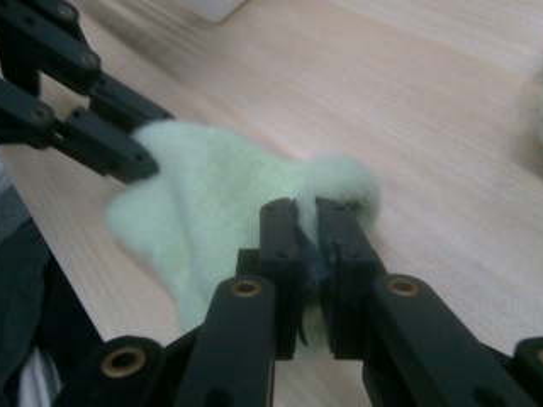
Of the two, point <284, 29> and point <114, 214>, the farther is point <284, 29>.
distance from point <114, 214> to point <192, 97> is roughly 7.5 centimetres
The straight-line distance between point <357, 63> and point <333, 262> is 12.4 centimetres.
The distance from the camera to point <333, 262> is 7.8 centimetres.
